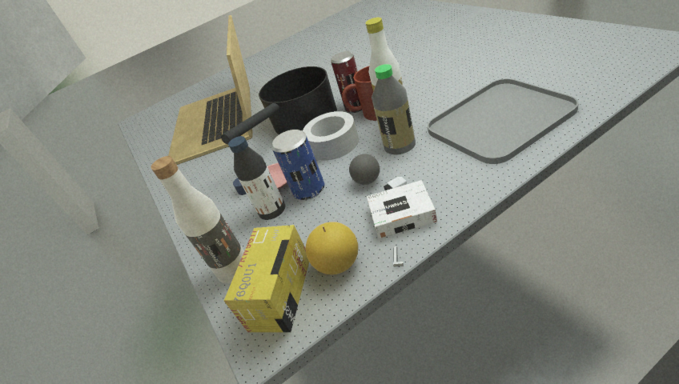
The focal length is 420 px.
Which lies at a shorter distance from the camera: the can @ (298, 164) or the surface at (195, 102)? The can @ (298, 164) and the surface at (195, 102) differ in depth, and the closer of them is the can @ (298, 164).
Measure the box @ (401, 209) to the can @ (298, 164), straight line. The box @ (401, 209) and the can @ (298, 164) are 201mm apart.
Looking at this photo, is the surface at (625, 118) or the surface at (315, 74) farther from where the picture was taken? For the surface at (625, 118) versus the surface at (315, 74), the deeper object is the surface at (625, 118).
